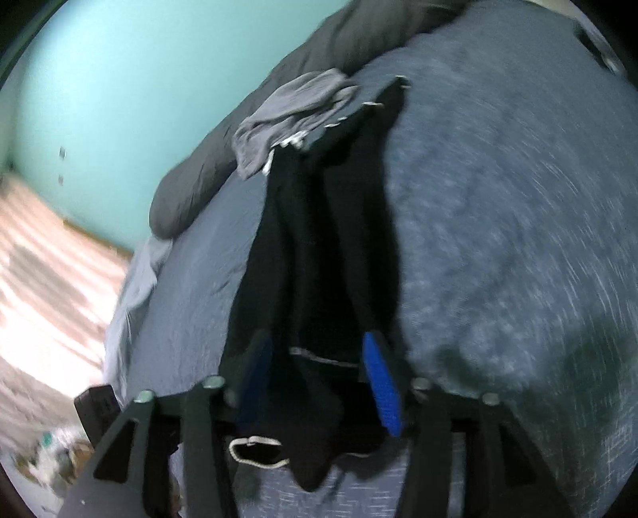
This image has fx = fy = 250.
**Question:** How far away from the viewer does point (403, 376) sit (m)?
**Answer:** Roughly 0.077 metres.

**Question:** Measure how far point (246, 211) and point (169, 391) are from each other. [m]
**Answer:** Roughly 0.463 metres.

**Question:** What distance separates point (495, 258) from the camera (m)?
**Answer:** Roughly 0.151 metres.

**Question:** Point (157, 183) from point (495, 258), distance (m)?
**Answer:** Roughly 1.616 metres.

